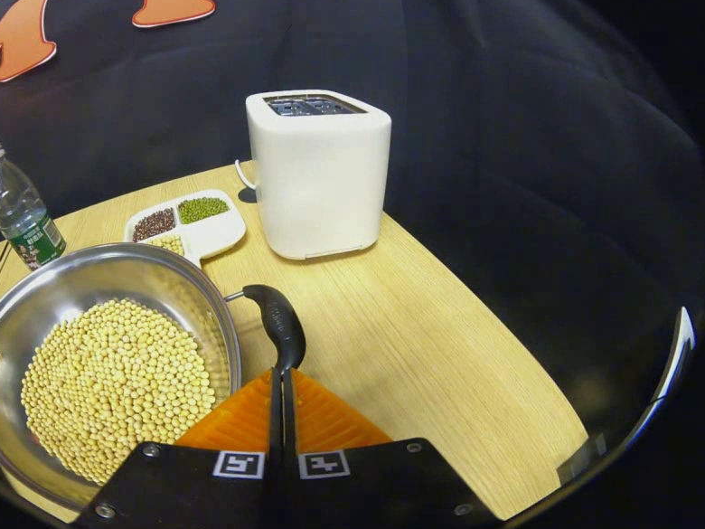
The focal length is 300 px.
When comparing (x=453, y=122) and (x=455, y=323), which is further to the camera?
(x=453, y=122)

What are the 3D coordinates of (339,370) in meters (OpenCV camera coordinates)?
(-0.006, 0.092, 0.211)

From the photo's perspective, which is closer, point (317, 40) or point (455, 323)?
point (455, 323)

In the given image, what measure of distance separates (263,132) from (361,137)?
7.9cm

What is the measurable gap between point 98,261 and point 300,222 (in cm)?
19.5

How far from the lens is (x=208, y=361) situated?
18.3 cm

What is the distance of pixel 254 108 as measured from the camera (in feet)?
0.73

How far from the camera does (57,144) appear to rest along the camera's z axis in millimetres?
277

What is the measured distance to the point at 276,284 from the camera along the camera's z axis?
270 millimetres

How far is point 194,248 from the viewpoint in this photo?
0.28m

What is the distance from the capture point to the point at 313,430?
0.09 metres

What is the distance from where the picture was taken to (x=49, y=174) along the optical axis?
0.977 ft

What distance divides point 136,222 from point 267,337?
0.28 metres

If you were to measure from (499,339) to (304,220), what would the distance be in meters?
0.22

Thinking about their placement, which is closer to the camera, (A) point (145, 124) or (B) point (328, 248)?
(B) point (328, 248)

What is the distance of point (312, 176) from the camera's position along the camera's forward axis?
22.3 centimetres

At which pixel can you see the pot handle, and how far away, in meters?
(276,326), 0.154 meters

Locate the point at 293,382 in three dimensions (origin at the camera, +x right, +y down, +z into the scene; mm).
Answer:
(-24, 63, 122)
